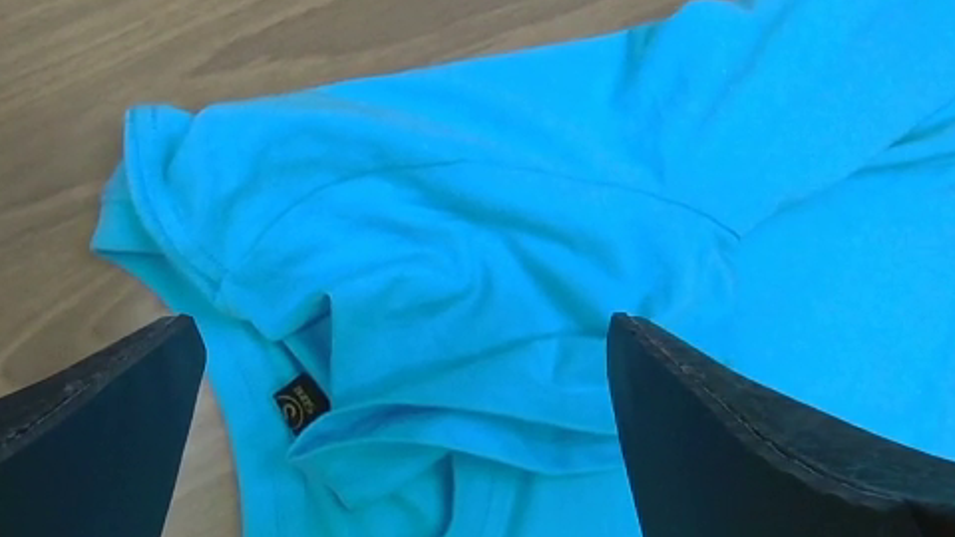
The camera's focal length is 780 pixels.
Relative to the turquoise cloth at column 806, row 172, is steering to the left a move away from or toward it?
Away from
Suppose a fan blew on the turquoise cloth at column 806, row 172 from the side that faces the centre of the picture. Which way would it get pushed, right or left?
Right
